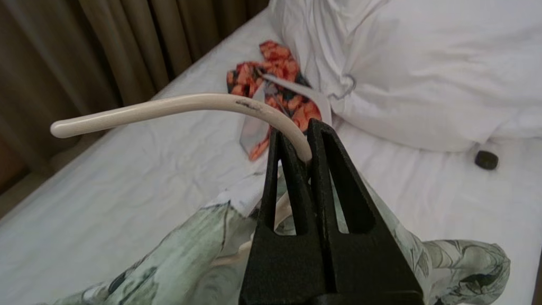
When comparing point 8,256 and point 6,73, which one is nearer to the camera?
point 8,256

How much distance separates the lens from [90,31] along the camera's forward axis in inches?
65.42

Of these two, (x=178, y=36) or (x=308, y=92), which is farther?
(x=178, y=36)

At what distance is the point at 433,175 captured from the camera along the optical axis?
3.099 feet

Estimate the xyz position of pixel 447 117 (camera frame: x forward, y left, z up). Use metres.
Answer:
(0.886, -0.470, 0.095)

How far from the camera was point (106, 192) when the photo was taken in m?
0.947

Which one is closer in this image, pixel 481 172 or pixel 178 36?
pixel 481 172

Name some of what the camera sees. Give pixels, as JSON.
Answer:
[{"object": "thin cream wire-like hanger", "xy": [177, 107]}]

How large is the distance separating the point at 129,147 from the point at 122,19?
88.7cm

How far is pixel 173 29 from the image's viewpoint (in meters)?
1.773

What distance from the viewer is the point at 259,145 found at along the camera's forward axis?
1.011m

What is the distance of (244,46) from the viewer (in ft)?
4.254

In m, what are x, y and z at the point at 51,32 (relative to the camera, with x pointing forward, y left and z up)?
(1.528, 1.000, 0.547)

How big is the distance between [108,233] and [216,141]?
38.4cm

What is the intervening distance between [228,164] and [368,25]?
563 millimetres

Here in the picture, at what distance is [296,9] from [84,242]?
96.8cm

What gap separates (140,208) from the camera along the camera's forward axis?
0.916 metres

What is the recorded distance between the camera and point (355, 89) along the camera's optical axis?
998mm
